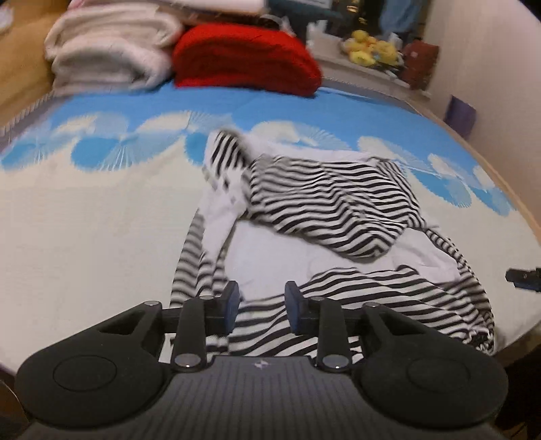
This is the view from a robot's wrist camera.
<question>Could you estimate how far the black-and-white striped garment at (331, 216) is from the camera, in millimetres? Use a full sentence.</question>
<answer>The camera sees the black-and-white striped garment at (331, 216) at a depth of 362mm.</answer>
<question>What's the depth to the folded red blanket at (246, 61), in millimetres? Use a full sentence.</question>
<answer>Along the camera's viewing axis, the folded red blanket at (246, 61) is 748mm out.</answer>
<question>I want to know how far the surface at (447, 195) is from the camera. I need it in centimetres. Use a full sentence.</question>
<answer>Seen from the camera, the surface at (447, 195) lies at a depth of 55.8cm.</answer>
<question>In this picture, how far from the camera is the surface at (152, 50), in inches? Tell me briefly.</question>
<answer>The camera is separated from the surface at (152, 50) by 26.5in.</answer>
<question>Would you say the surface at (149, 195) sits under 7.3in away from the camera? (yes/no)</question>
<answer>No</answer>
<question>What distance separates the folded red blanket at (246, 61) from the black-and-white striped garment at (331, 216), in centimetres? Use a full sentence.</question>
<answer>The estimated distance from the black-and-white striped garment at (331, 216) to the folded red blanket at (246, 61) is 70.3cm.</answer>
